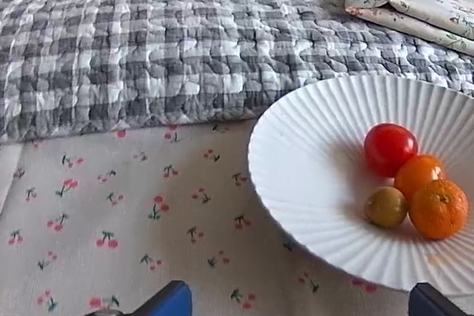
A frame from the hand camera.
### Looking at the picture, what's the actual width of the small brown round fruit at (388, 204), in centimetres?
2.7 centimetres.

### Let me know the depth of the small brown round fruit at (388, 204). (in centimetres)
28.7 centimetres.

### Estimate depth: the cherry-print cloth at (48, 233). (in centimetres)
27.7 centimetres.

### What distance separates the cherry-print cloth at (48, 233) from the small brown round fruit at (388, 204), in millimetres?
224 millimetres.

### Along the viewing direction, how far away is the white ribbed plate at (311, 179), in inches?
12.2 inches.

